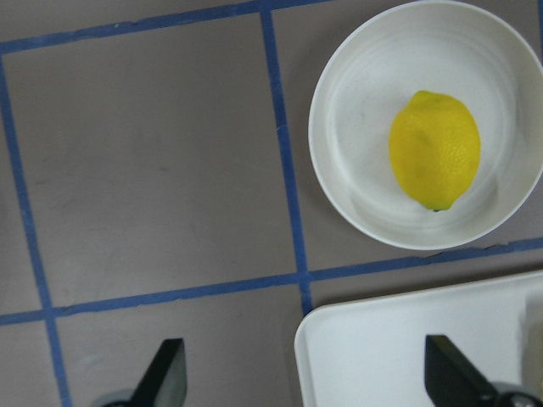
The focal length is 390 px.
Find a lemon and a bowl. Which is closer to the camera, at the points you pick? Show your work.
Lemon: at (434, 142), depth: about 28.0 cm
Bowl: at (451, 48), depth: about 32.8 cm
Compare the depths: 28.0 < 32.8
Closer to the camera: lemon
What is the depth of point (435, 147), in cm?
28.0
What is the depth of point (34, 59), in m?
0.34
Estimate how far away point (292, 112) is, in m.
0.34
